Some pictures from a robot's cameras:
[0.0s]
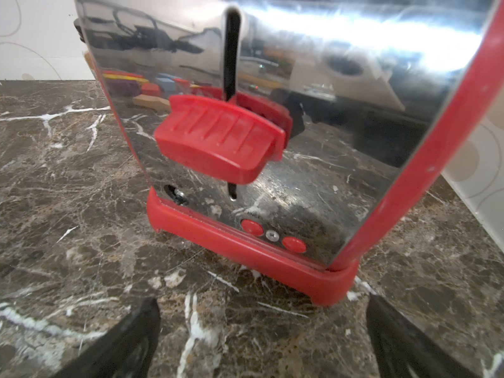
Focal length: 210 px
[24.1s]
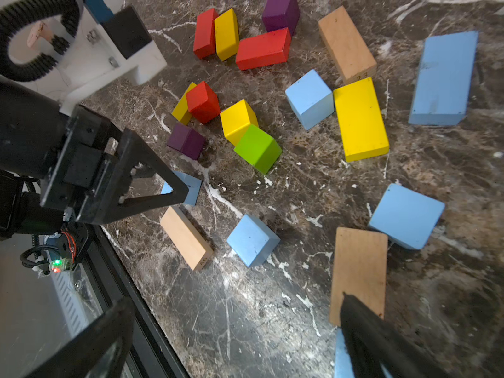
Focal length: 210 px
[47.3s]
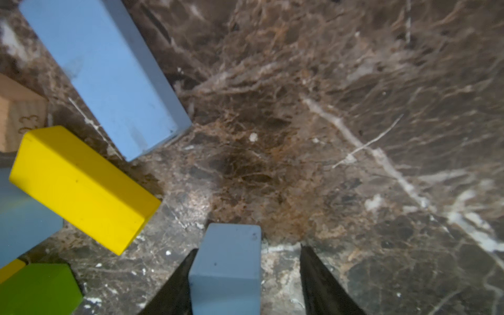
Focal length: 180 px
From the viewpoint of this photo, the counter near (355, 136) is 8.1 cm away.
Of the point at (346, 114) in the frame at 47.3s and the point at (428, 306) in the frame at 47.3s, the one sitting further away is the point at (428, 306) in the frame at 47.3s.
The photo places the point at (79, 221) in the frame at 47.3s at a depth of 8.6 cm.
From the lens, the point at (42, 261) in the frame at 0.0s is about 18.5 cm away.
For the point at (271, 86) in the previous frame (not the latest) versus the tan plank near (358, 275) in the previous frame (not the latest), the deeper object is the point at (271, 86) in the previous frame (not the latest).
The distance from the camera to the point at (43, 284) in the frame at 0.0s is 17.4 cm.
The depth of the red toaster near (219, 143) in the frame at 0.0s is 6.9 cm.
